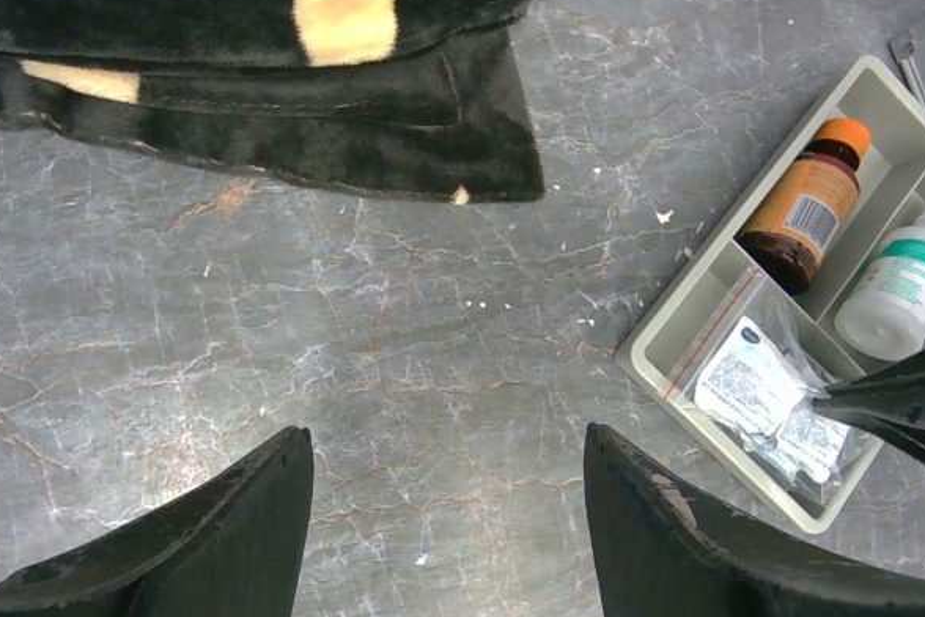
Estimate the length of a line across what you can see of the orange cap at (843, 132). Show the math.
True size ~ 2.7 cm
Edges: (822, 124), (869, 142)
Size in pixels = sqrt((869 - 822)**2 + (142 - 124)**2) = 50 px
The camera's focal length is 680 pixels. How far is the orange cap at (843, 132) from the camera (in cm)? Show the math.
Depth = focal length * true size / size in pixels = 680 * 2.7 / 50 = 36.7 cm
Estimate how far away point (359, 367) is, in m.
0.336
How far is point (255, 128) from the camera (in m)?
0.325
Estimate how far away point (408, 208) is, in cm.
34.7
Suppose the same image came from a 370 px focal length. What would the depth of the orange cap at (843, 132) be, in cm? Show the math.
Depth = focal length * true size / size in pixels = 370 * 2.7 / 50 = 20.0 cm
